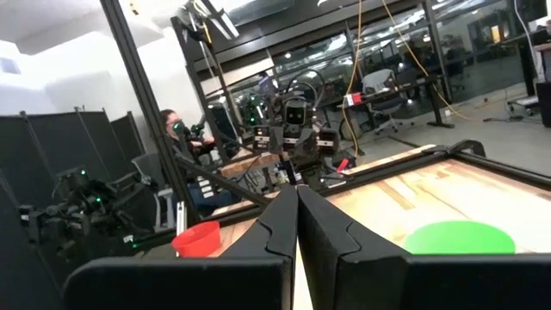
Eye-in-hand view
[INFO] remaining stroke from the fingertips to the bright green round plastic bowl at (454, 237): 220 mm
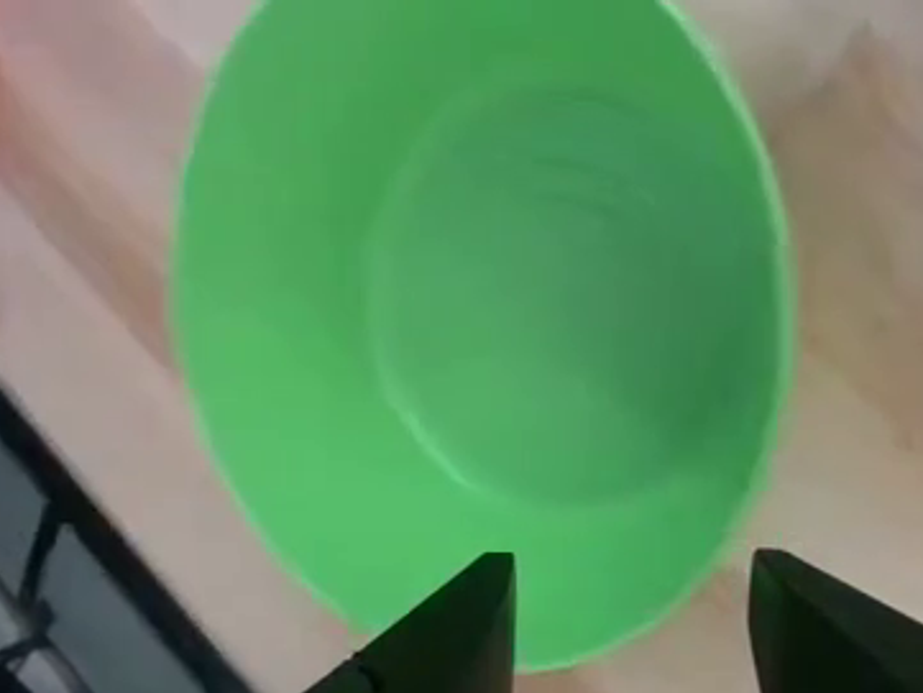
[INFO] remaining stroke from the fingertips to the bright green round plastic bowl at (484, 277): 84 mm
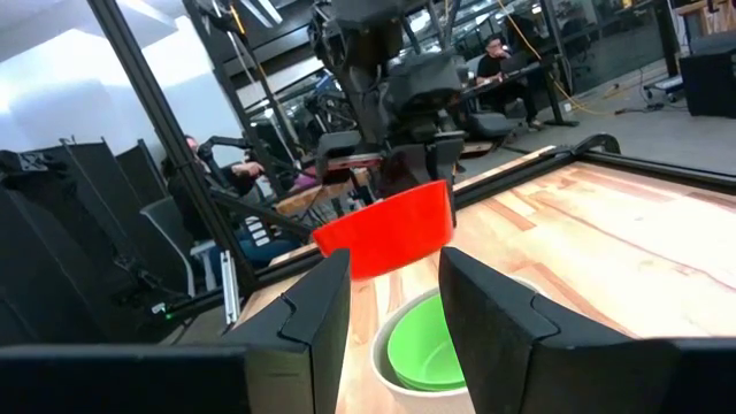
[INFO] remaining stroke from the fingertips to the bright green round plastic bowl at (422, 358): 171 mm
